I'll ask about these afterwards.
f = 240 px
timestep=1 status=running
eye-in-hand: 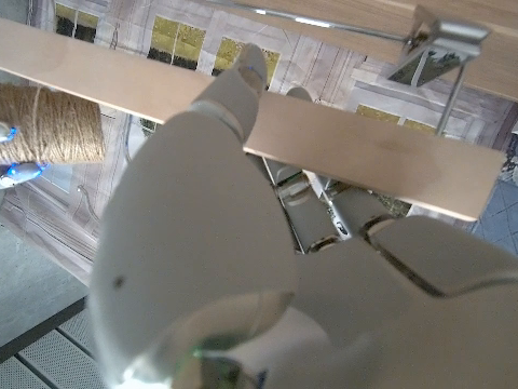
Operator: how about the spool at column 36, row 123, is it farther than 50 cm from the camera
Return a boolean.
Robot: false
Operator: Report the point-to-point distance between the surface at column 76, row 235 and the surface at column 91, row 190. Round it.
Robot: 16 cm
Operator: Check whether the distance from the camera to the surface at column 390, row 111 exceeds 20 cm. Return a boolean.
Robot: true
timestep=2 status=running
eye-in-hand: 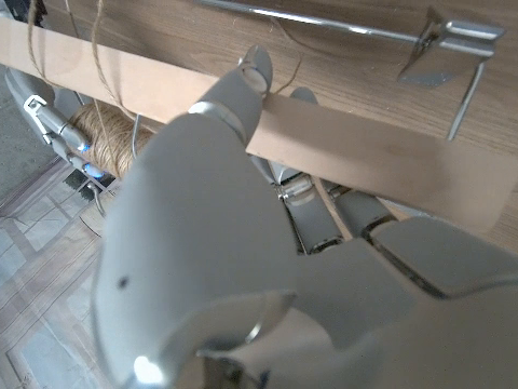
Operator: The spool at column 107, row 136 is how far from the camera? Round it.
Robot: 27 cm
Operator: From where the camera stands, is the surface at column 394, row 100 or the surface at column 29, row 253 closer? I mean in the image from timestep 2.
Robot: the surface at column 394, row 100
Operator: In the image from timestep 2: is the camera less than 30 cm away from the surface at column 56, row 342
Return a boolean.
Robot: false
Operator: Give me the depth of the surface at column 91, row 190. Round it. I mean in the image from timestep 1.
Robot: 71 cm
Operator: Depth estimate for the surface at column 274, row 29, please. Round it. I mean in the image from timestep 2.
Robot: 29 cm
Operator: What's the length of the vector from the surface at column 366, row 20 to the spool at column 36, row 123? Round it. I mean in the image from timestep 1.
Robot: 46 cm
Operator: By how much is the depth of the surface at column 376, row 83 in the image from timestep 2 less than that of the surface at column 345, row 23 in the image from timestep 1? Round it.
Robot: 16 cm
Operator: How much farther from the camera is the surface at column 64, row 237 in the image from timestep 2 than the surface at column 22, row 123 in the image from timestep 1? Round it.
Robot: 45 cm
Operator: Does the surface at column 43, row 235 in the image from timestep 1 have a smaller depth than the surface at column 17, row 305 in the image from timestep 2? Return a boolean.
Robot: false
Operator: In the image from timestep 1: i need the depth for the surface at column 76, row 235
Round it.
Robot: 74 cm
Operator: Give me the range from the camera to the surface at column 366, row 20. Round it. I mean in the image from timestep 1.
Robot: 40 cm
